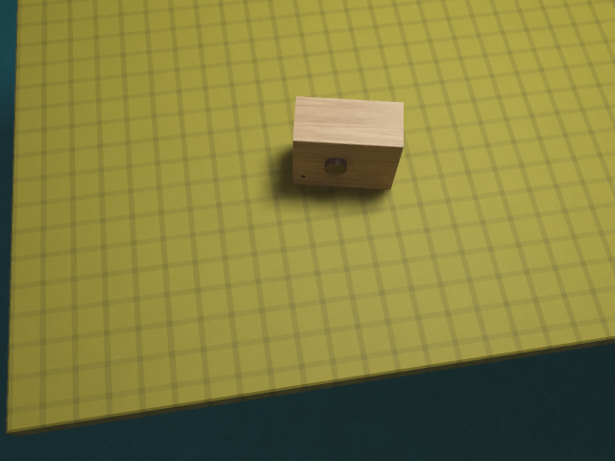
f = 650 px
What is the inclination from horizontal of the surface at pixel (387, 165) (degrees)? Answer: 90
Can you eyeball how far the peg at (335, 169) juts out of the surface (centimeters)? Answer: 0.7
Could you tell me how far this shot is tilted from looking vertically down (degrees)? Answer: 24
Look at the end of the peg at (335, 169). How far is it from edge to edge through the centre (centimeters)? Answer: 2.2
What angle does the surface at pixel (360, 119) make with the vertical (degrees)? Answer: 90
